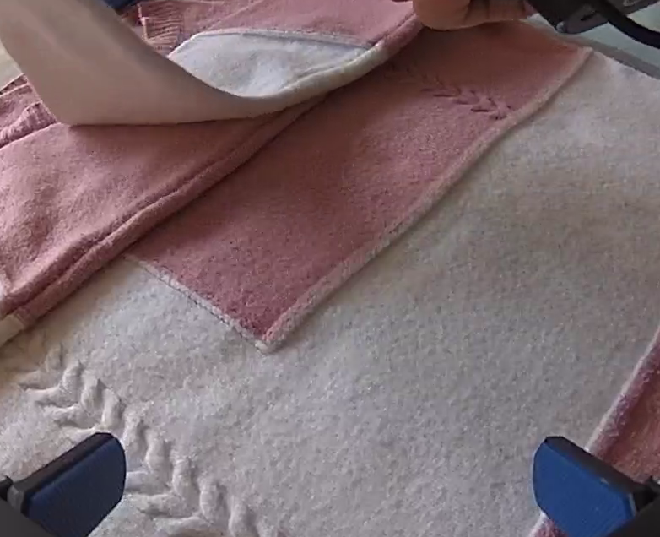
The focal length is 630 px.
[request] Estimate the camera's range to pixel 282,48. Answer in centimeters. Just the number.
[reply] 32.8
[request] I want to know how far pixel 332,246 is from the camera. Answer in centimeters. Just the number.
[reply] 22.2
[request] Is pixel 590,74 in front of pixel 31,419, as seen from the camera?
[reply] No.
